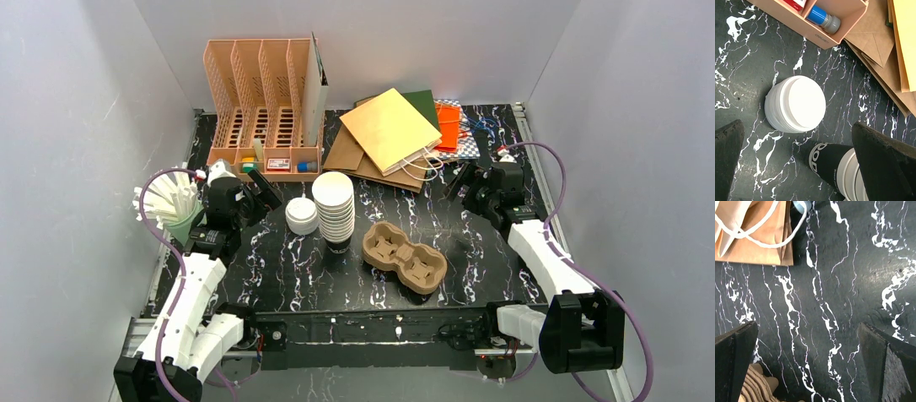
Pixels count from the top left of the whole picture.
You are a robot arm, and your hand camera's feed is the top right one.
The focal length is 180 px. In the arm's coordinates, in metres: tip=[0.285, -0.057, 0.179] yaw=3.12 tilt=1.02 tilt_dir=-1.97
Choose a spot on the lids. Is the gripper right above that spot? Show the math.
Lids: at (795, 104)
Spot straight below the gripper: (746, 116)
Gap right in the picture: about 0.054 m
Gap up in the picture: about 0.019 m
Picture right, in the arm's axes = (cos(yaw), sin(yaw)) = (cos(3.12), sin(3.12)) = (-1.000, 0.022)
Picture up, in the arm's axes = (-sin(yaw), cos(yaw)) = (-0.022, -1.000)
Move = gap right * picture right + gap up * picture up = 0.054 * (-1.000, 0.022) + 0.019 * (-0.022, -1.000) = (-0.054, -0.018) m
Target = tip + move = (0.285, -0.057) + (-0.054, -0.018) = (0.231, -0.075) m
Distance to move = sqrt((-0.054)^2 + (-0.018)^2) = 0.057 m
Lined up (within 0.02 m)? 0.057 >= 0.02, so no
